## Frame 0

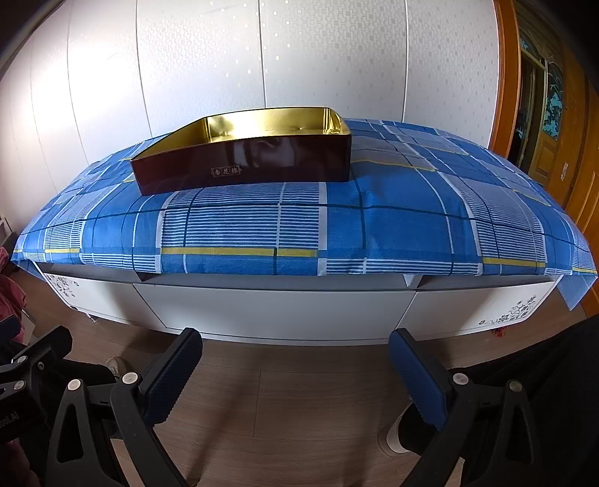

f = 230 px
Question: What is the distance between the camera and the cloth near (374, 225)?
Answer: 20.2 cm

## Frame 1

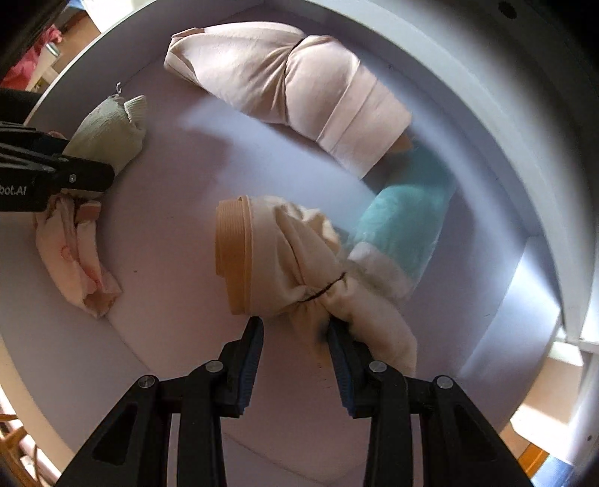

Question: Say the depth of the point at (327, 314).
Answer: 10.2 cm

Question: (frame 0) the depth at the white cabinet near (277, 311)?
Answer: 36.4 cm

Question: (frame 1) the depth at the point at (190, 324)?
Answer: 13.6 cm

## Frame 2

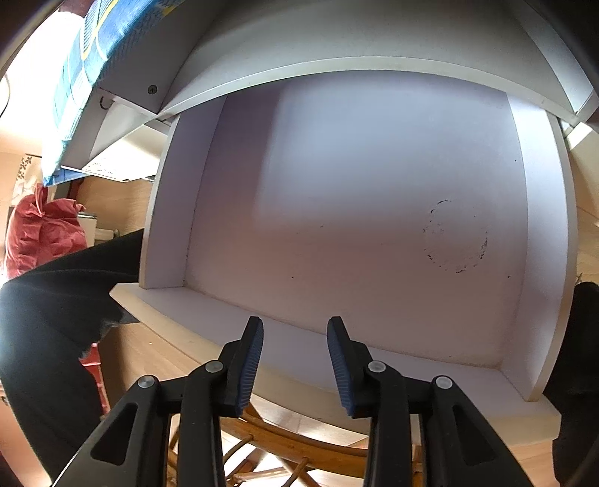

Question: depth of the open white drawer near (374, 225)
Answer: 21.3 cm

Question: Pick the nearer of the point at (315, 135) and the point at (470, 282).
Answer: the point at (470, 282)

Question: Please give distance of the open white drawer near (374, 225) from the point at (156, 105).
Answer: 32.5 cm

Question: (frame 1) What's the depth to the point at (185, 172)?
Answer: 14.1 cm

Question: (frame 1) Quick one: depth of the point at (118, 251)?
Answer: 13.5 cm

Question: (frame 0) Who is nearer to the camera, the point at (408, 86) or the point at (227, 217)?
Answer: the point at (227, 217)

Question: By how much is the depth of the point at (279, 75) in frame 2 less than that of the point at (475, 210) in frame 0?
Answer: 3.0 cm

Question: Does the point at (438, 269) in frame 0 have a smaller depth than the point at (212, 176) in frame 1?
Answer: no

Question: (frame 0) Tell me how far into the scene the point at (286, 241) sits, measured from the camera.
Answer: 20.6 cm

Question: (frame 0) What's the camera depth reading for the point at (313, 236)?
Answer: 20.6 cm

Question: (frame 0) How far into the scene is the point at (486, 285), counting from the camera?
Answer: 30.3 cm

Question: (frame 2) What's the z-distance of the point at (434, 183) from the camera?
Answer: 18.8 cm

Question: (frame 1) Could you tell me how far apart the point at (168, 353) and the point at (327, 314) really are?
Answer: 11.4 cm

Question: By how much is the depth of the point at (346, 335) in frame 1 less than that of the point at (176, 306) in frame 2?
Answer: 13.5 cm

